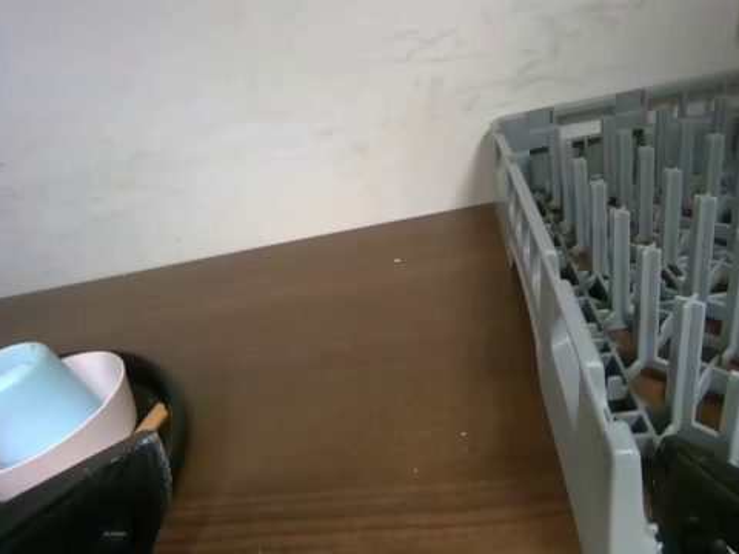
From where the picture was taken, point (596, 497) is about 19 cm away.
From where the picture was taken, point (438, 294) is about 46 cm away.
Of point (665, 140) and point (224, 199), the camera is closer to point (665, 140).
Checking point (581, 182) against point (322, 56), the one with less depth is point (581, 182).
